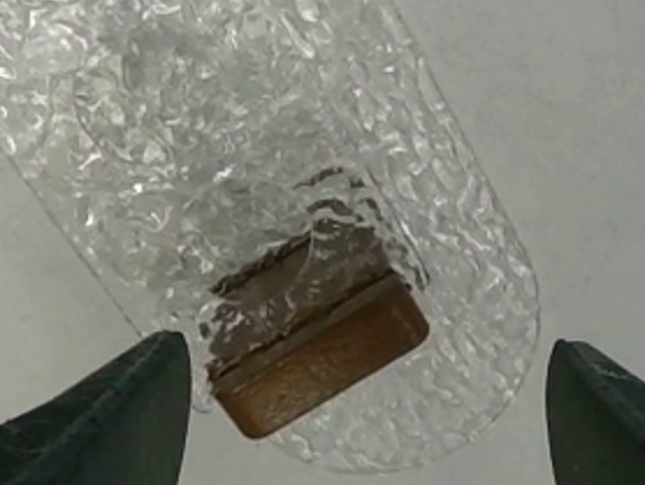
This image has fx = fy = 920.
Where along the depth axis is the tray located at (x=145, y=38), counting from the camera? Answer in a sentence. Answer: The scene depth at the tray located at (x=145, y=38) is 29.1 centimetres.
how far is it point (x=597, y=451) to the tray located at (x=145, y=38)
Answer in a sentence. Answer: Measured in 3D, the distance from point (x=597, y=451) to the tray located at (x=145, y=38) is 21.8 centimetres.
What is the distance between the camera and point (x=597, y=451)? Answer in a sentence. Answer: Looking through the camera, point (x=597, y=451) is about 11.5 centimetres away.
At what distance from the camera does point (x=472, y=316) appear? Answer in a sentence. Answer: Point (x=472, y=316) is at a depth of 33.8 centimetres.
